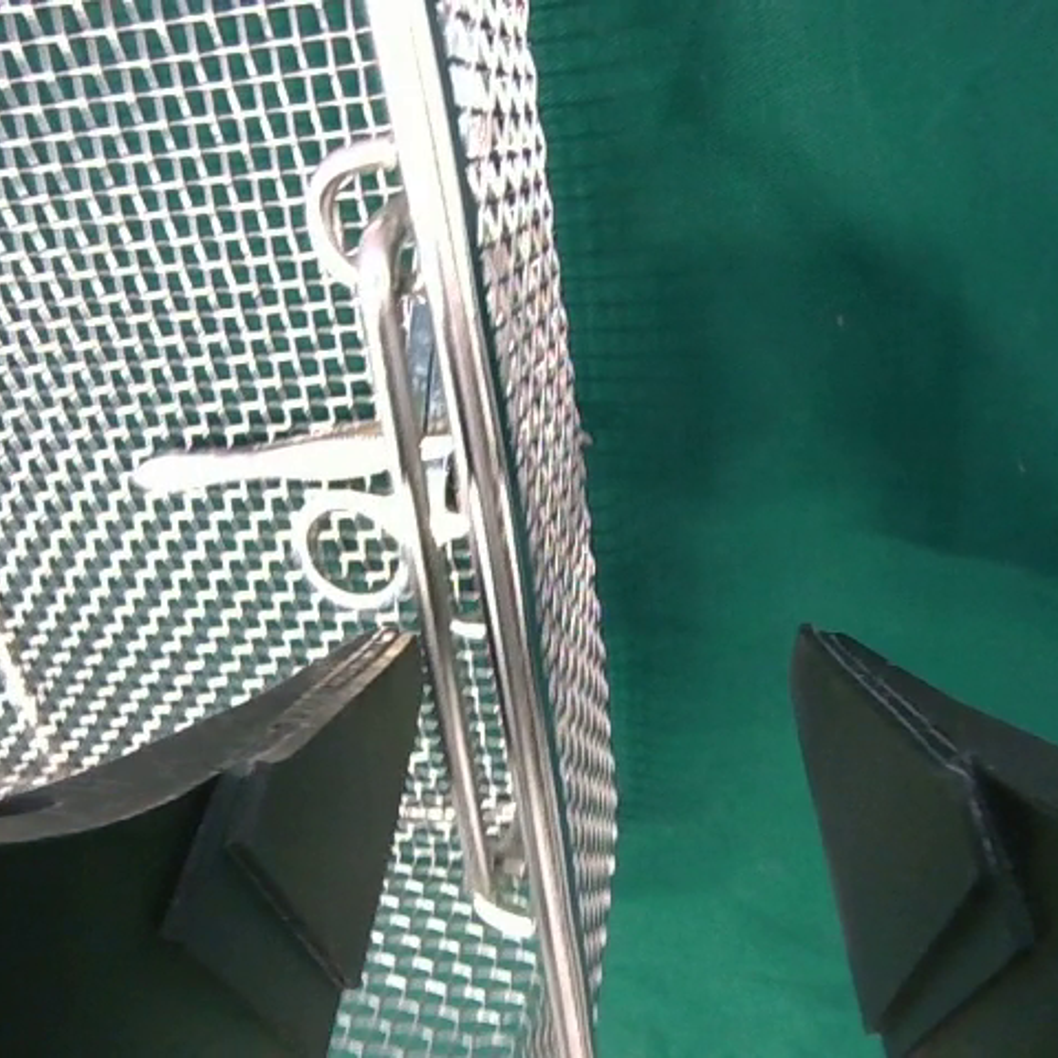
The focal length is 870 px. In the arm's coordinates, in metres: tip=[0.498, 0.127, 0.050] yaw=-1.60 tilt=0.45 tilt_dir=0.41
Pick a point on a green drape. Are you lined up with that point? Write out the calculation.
Green drape: pixel (942, 281)
Going straight down, the gripper lands at: (589, 635)
Offset right in the image ≈ 0.053 m
Offset up in the image ≈ 0.056 m
Image right, in the arm's axes = (cos(yaw), sin(yaw)) = (cos(-1.60), sin(-1.60)) = (-0.029, -1.000)
Image up, in the arm's axes = (-sin(yaw), cos(yaw)) = (1.000, -0.029)
Move = offset right × image right + offset up × image up = 0.053 × (-0.029, -1.000) + 0.056 × (1.000, -0.029) = (0.054, -0.055) m
Target = tip + move = (0.498, 0.127) + (0.054, -0.055) = (0.552, 0.072) m
Length of the move = √(0.054² + (-0.055)²) = 0.077 m
Lined up (within 0.02 m)? 0.077 ≥ 0.02, so no
